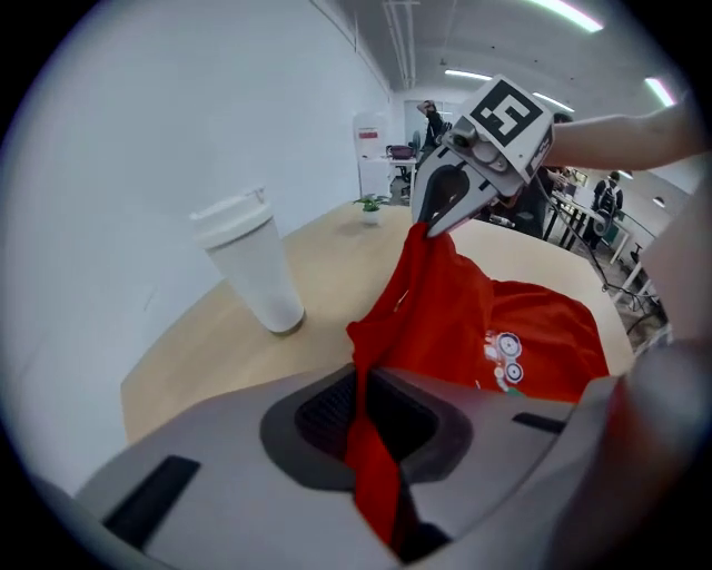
The spot at (249, 199) sits 0.140 m from the camera.
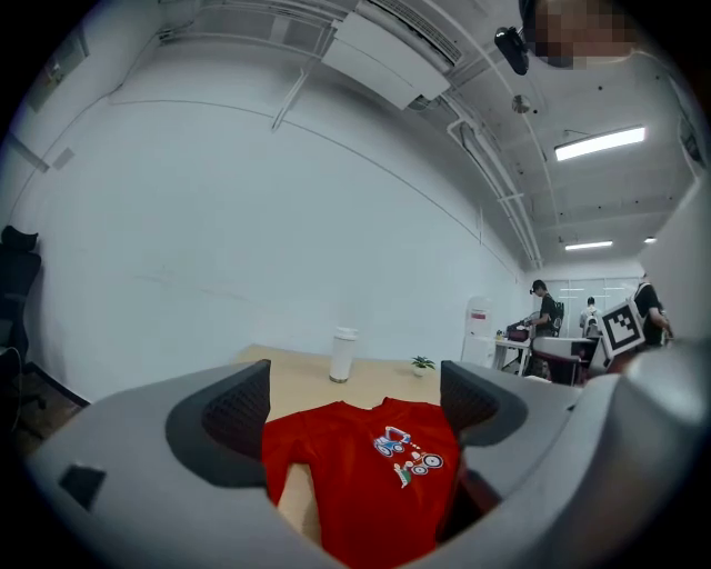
The spot at (368, 313) sits 1.079 m from the camera.
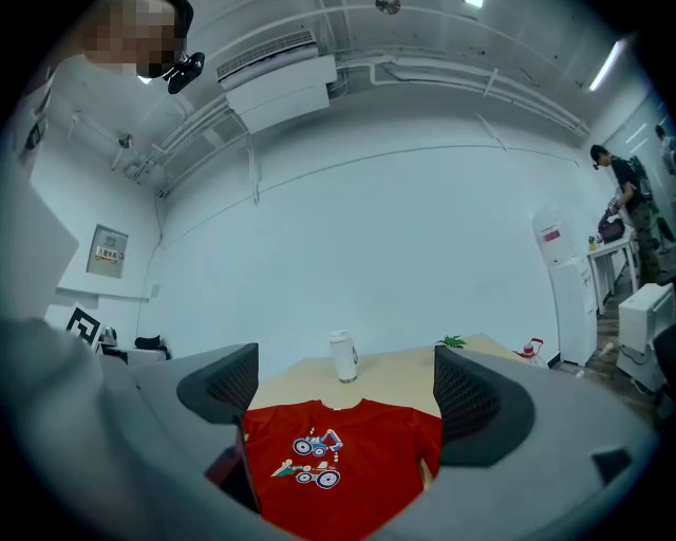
The spot at (372, 244) sits 1.012 m from the camera.
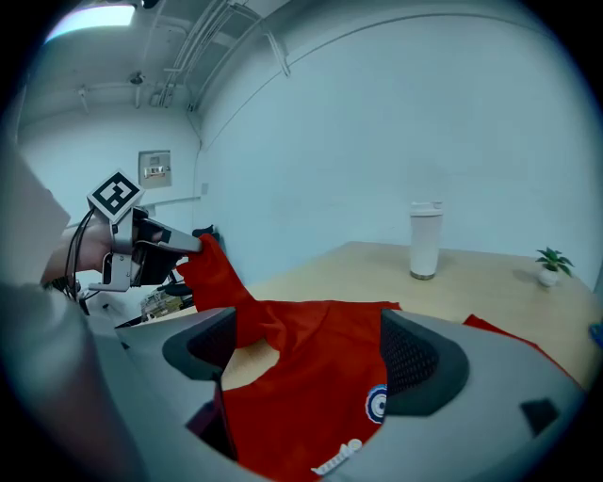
The spot at (419, 223) sits 0.275 m from the camera.
